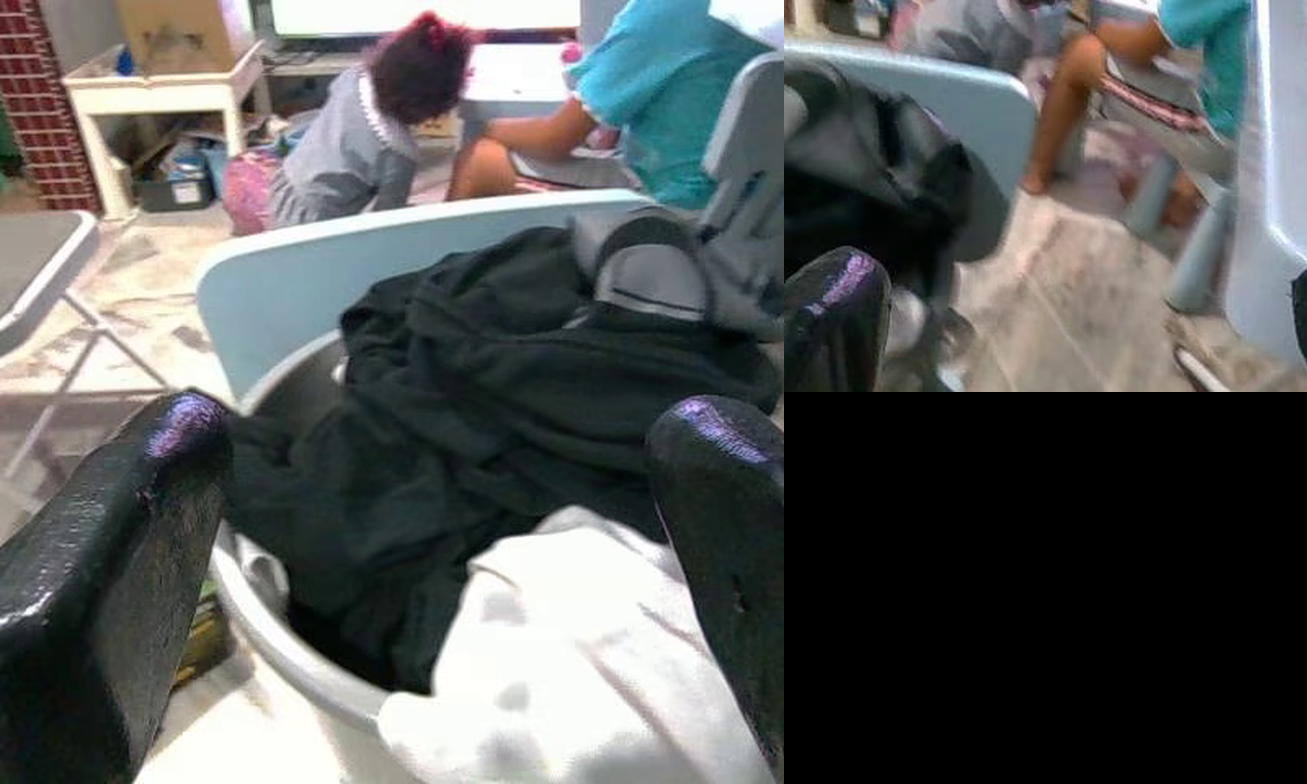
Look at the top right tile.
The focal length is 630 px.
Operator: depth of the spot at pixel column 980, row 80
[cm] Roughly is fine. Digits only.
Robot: 55
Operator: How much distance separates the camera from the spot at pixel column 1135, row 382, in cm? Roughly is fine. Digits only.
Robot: 113
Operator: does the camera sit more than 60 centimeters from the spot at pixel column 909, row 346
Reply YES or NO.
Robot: NO
